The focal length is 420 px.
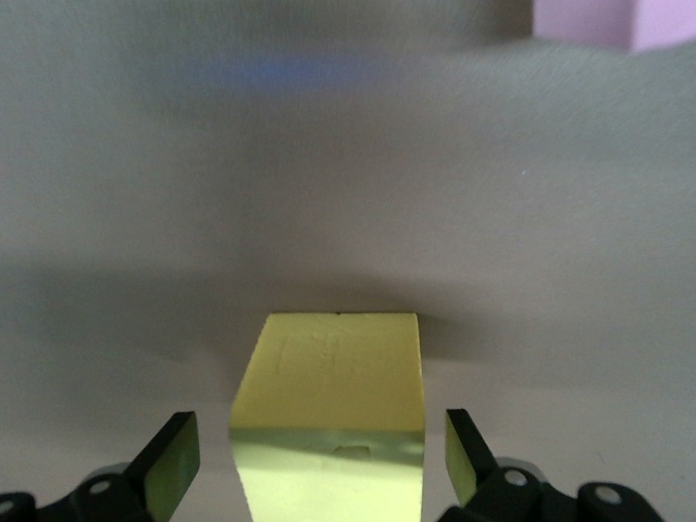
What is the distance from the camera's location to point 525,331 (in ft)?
0.558

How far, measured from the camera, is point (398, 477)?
0.121 meters

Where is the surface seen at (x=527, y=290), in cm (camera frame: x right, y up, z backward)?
(6.8, -1.1, -16.1)

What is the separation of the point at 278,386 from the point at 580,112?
0.126 meters

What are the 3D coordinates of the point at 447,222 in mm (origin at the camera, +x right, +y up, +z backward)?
(34, 14, -150)

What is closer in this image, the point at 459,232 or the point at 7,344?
the point at 459,232

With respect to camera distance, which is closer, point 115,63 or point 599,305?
point 115,63

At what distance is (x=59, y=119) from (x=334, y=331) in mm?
122

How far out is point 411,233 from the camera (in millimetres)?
153

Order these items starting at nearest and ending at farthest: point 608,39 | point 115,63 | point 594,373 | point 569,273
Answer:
point 608,39 → point 115,63 → point 569,273 → point 594,373

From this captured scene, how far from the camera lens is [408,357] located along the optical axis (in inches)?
5.66

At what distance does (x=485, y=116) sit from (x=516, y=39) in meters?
0.022

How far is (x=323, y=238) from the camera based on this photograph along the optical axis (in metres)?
0.158

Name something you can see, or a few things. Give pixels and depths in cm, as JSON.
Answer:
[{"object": "pink block", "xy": [613, 22], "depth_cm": 7.7}, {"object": "yellow block", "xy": [332, 381], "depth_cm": 13.4}]

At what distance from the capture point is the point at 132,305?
0.601 feet

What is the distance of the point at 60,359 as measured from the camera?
20.6cm

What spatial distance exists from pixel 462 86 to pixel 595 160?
5.0 centimetres

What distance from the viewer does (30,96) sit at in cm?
14.1
